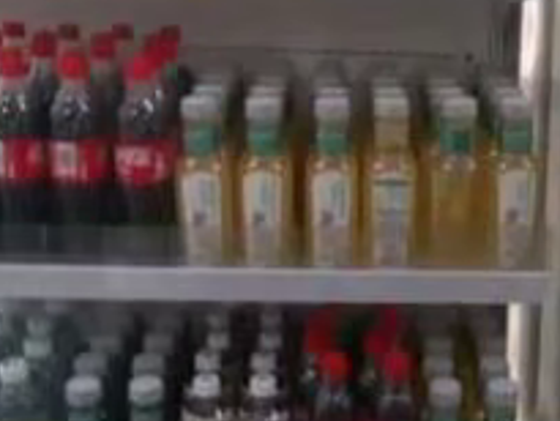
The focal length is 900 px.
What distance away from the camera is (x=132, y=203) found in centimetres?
106.4

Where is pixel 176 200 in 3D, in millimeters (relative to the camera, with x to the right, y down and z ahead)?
(-116, -11, 1069)

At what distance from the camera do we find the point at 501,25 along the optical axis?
4.374 ft

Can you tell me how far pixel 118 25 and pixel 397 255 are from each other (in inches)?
20.70

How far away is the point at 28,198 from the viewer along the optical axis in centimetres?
106.9

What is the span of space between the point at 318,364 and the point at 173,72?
39.7 cm

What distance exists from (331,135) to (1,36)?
18.27 inches

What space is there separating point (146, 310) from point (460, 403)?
1.566ft

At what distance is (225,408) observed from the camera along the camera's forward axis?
1.107m

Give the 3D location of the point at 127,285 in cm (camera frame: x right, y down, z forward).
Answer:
(-16.9, 8.5, 105.4)

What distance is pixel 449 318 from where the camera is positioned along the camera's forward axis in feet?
4.170

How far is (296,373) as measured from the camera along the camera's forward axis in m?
1.157

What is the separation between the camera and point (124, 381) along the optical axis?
1178 millimetres

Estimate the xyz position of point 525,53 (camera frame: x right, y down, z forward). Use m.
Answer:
(0.358, -0.228, 1.275)

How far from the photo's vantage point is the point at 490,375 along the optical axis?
1.115 meters

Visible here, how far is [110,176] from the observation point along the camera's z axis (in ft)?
3.492

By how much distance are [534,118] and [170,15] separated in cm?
58.3
